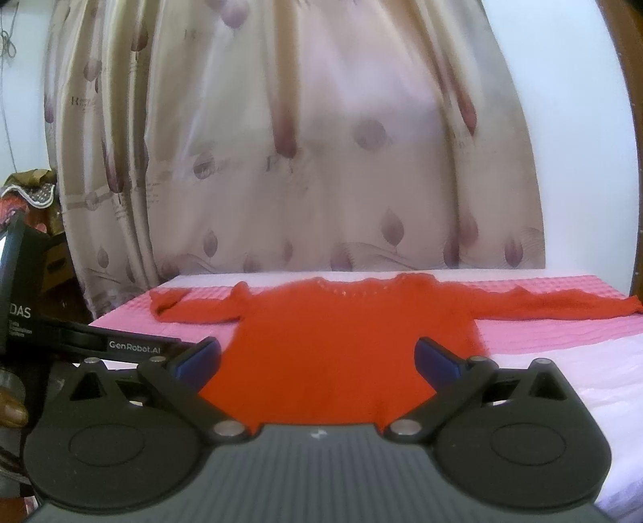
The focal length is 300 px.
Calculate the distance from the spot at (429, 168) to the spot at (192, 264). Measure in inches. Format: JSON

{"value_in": 28.5}

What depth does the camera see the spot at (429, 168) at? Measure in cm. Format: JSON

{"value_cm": 64.5}

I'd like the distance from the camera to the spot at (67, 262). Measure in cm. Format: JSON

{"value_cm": 82.6}

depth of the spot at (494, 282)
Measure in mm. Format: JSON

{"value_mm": 577}

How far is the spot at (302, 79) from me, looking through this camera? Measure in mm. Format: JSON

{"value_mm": 628}

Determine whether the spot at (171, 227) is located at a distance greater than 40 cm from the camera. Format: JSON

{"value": true}

